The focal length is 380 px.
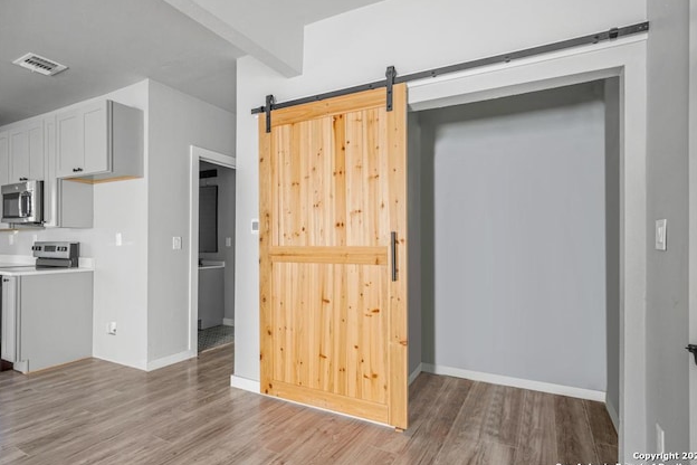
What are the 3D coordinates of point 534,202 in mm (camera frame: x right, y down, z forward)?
(1446, -230, 2940)

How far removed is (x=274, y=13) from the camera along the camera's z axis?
7.96 ft

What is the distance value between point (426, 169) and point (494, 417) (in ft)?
6.56

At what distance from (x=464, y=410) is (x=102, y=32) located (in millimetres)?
3581

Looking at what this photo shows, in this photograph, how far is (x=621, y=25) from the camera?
182 centimetres

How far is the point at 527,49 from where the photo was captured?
198cm

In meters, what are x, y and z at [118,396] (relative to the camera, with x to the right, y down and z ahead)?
(-1.71, 1.22, 2.83)

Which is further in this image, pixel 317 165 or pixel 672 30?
pixel 317 165

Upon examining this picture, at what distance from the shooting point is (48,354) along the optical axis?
3.47 metres

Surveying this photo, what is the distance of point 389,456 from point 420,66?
2.23 metres

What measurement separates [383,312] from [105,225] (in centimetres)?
302

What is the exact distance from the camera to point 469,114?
318 centimetres

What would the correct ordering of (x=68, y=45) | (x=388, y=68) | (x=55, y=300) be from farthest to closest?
(x=55, y=300) → (x=68, y=45) → (x=388, y=68)

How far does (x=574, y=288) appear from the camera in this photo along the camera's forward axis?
2.80 metres

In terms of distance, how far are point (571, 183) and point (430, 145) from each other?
114 centimetres

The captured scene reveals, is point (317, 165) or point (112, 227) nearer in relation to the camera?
point (317, 165)

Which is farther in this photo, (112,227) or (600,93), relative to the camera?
(112,227)

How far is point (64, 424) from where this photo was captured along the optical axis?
2.38 meters

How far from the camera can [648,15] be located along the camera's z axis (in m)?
1.76

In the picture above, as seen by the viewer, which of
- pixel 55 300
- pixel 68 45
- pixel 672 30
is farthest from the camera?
pixel 55 300

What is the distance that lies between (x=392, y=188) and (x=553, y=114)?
1517 mm

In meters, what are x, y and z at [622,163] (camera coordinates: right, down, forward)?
(1.31, -0.33, 1.81)

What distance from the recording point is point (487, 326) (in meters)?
3.10
